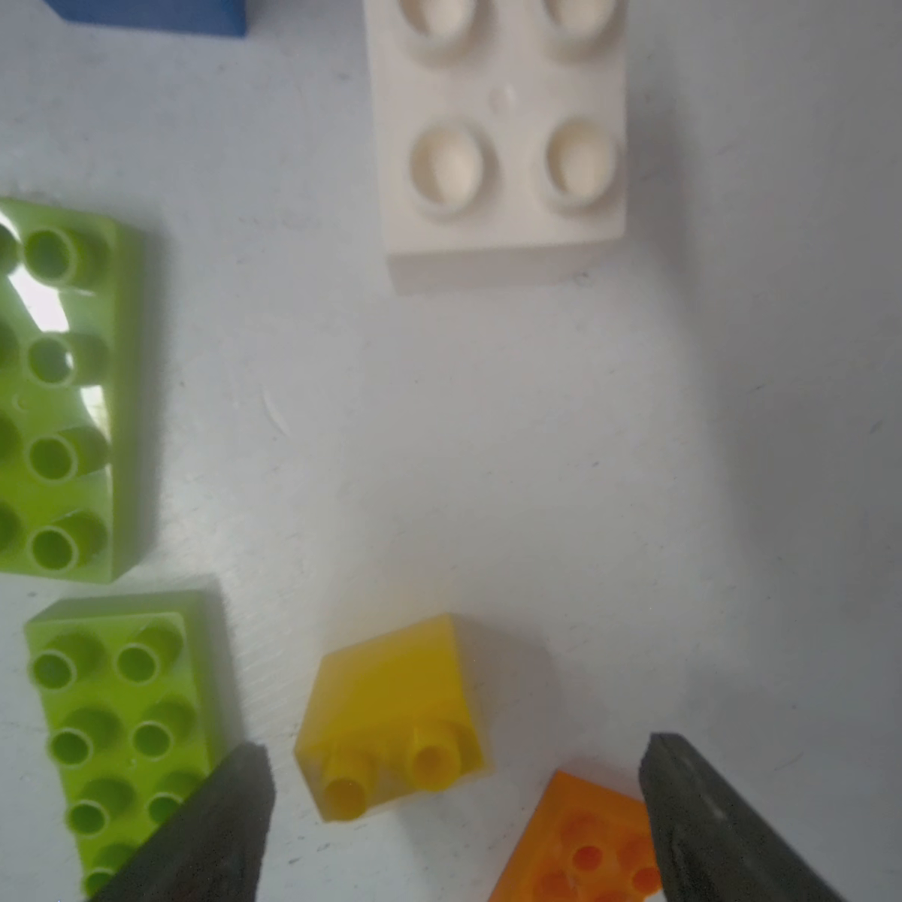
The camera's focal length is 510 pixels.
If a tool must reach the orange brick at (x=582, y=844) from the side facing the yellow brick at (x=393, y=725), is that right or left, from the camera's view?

left

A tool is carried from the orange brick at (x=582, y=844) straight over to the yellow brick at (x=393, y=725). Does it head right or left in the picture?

left

